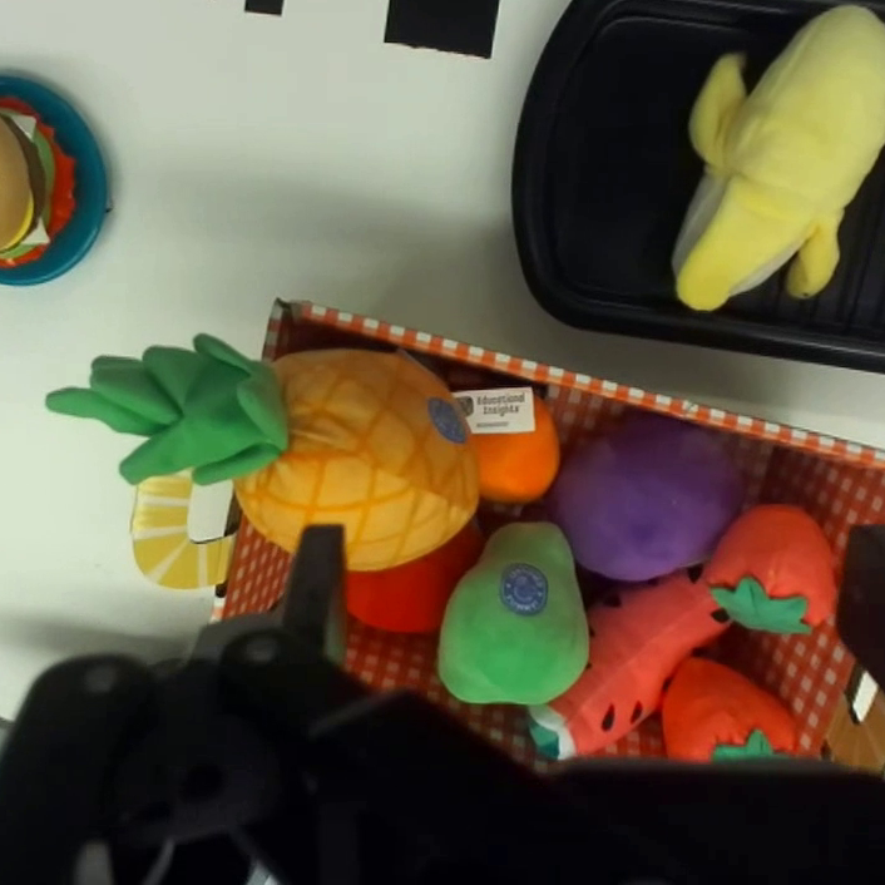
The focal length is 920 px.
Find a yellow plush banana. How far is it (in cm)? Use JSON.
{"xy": [810, 128], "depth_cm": 36.1}
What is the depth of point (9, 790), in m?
0.091
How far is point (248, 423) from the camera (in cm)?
31.1
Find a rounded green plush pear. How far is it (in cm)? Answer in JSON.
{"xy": [515, 616], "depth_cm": 36.9}
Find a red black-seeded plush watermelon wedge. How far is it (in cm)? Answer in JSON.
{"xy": [639, 652], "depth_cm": 41.0}
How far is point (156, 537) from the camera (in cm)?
37.6
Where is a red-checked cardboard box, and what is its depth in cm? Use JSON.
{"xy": [251, 572], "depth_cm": 41.4}
